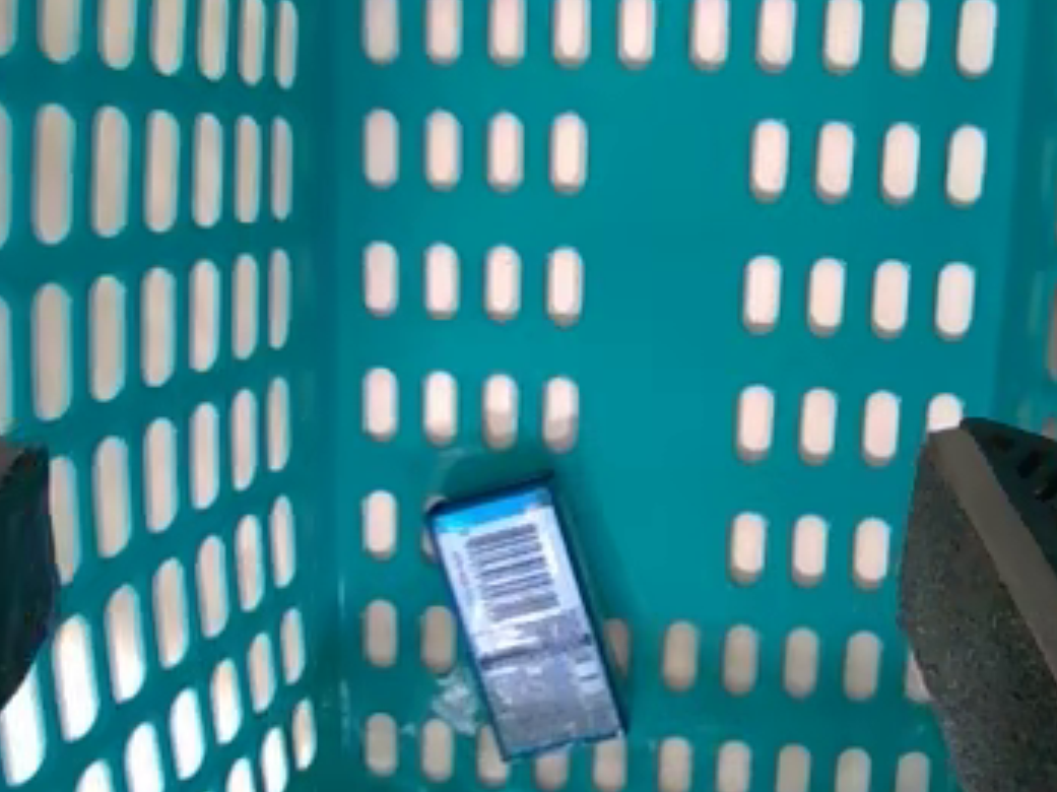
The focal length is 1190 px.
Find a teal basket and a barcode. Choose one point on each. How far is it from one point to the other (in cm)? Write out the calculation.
Teal basket: at (327, 80), depth ≈ 33.2 cm
Barcode: at (510, 558), depth ≈ 33.3 cm
Offset in the image plane ≈ 14.3 cm
Depth offset = 33.3 − 33.2 = 0.1 cm
Distance = √(offset in the image plane² + depth offset²) = √(14.3² + 0.1²) = 14.3 cm
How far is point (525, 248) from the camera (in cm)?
34.2
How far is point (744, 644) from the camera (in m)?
0.355
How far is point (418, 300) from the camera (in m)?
0.347
